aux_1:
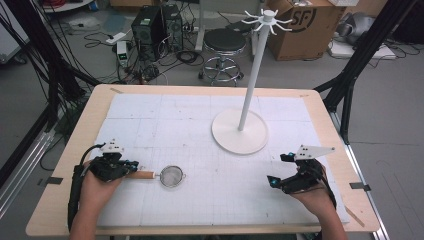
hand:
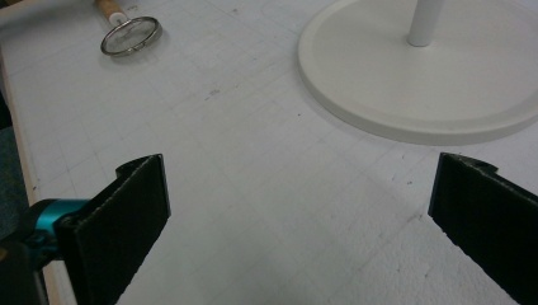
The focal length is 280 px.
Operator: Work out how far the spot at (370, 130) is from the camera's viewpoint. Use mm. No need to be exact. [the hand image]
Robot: 199 mm
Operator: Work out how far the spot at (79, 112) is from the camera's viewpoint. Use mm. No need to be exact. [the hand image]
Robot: 262 mm
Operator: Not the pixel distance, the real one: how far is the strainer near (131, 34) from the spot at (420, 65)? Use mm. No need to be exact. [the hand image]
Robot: 325 mm
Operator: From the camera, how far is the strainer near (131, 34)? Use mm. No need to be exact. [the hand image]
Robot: 340 mm
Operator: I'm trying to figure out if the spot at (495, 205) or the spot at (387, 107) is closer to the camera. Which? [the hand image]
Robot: the spot at (495, 205)
